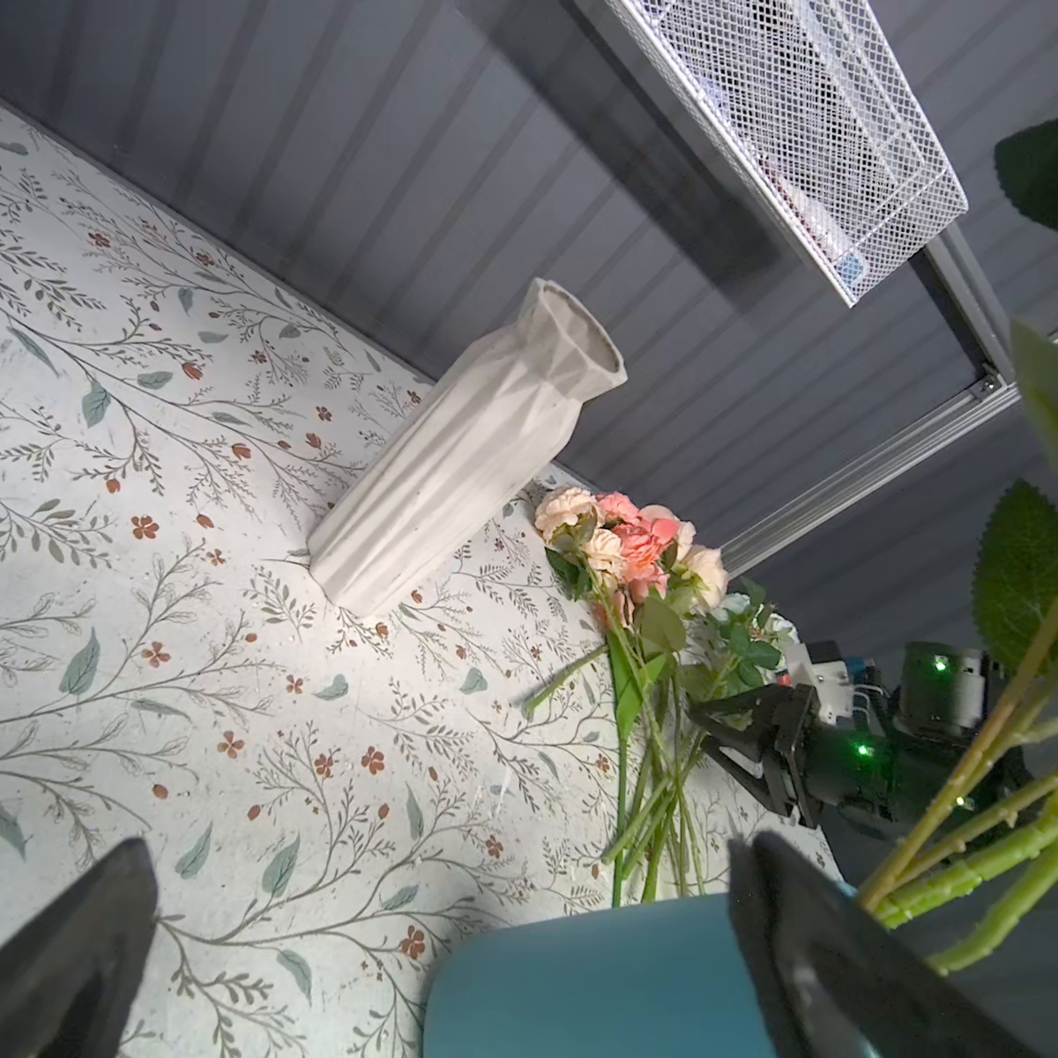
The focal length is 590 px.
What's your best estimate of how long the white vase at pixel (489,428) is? 243 millimeters.
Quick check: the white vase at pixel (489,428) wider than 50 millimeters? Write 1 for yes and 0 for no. 1
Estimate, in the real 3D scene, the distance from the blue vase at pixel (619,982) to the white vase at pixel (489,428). 245 millimeters.
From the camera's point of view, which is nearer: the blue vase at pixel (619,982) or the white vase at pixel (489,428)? The blue vase.
